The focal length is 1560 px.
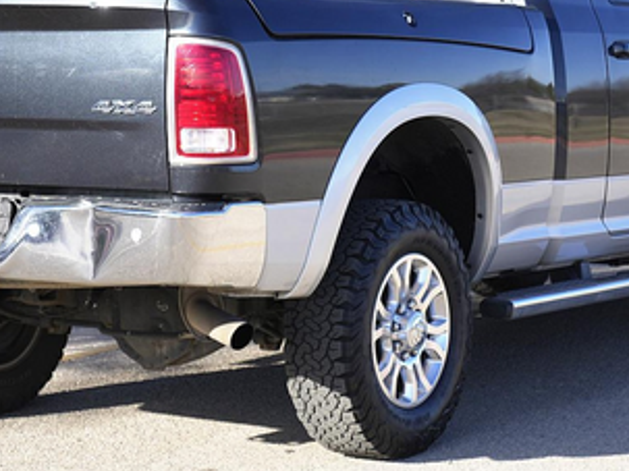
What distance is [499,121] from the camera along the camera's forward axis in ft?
18.9

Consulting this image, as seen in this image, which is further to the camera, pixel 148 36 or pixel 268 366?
pixel 268 366

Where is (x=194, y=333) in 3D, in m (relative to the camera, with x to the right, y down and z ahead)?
(-0.40, 0.32, 5.18)

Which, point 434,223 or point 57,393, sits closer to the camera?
point 434,223

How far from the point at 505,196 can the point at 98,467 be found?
180 cm

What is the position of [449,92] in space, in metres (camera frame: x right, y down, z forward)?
(0.47, -0.50, 5.47)

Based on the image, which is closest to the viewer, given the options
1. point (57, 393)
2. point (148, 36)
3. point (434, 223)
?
point (148, 36)

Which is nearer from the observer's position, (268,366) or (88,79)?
(88,79)

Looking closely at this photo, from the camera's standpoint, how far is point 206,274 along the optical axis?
15.4ft

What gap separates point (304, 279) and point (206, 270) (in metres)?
0.42

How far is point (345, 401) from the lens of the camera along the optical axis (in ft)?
17.1

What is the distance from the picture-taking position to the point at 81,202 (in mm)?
4707

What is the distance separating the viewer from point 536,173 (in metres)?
6.00

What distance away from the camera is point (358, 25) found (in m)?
5.14

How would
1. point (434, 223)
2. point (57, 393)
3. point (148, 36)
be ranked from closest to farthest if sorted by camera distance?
point (148, 36)
point (434, 223)
point (57, 393)

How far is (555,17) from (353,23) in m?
1.27

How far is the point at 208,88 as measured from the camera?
4.63 meters

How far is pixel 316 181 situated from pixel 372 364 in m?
0.69

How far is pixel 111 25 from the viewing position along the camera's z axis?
470cm

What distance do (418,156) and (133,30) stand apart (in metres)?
1.61

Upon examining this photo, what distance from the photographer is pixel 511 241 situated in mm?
6025

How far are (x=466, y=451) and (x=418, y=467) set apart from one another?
289 mm

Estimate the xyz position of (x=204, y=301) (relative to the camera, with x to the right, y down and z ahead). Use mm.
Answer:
(-366, 220, 5218)
